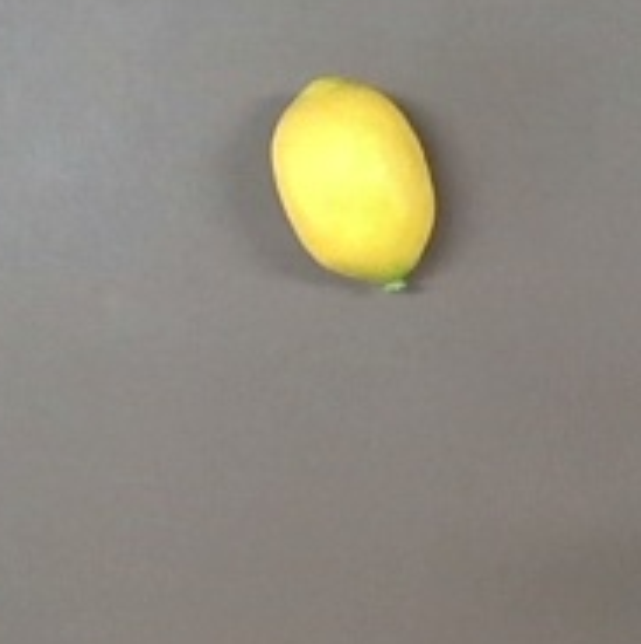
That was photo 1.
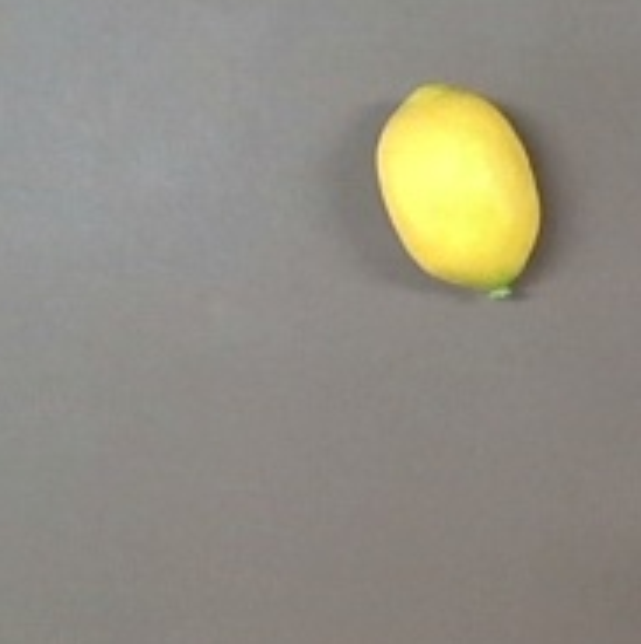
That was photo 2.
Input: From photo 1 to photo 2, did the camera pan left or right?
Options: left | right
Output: left
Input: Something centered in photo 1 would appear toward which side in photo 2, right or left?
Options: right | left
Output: right
